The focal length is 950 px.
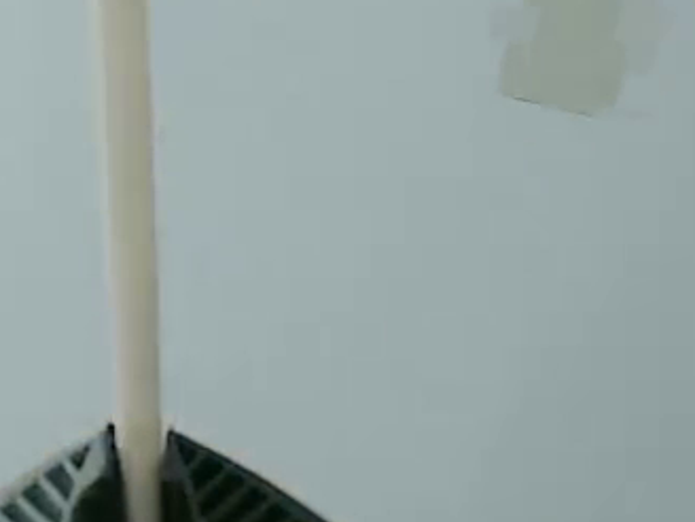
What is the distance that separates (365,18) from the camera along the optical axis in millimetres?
403

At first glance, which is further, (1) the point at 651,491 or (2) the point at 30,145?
(1) the point at 651,491

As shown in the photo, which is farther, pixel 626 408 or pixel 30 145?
pixel 626 408

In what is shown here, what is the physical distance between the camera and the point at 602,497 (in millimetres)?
490

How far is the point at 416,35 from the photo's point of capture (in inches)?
16.13

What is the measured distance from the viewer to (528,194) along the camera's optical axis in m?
0.44

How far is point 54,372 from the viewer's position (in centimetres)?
40.9

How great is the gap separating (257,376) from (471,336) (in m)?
0.10

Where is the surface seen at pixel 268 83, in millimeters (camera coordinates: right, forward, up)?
(-33, 400, 74)

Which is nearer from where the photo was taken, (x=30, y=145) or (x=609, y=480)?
(x=30, y=145)

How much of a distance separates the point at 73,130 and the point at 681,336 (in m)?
0.29

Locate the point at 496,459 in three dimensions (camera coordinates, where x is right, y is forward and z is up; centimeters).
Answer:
(7.1, 47.2, -9.5)

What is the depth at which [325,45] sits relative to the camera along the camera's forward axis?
40.2 cm

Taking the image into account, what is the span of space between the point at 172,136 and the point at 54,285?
0.08 m

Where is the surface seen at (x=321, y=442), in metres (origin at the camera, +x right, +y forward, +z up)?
(-0.012, 0.449, -0.085)

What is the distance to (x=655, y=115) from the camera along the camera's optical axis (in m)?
0.44

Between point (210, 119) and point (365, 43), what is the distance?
0.07 metres

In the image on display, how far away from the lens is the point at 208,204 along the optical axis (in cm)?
40.8

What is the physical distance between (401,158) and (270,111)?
0.06 metres

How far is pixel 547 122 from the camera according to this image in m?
0.43

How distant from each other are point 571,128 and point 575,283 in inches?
2.80
